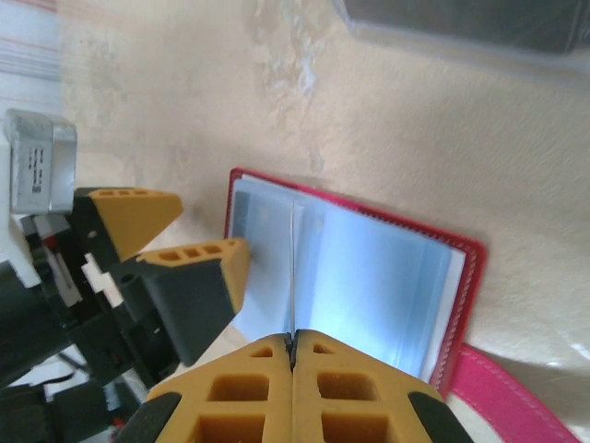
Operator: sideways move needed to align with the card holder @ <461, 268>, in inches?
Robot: 2.5 to the right
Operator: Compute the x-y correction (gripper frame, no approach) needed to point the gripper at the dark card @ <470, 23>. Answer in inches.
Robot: 2.4 to the right, then 3.0 up
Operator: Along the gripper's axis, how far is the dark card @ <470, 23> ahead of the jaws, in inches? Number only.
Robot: 3.1
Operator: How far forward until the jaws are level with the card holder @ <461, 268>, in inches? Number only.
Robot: 1.9
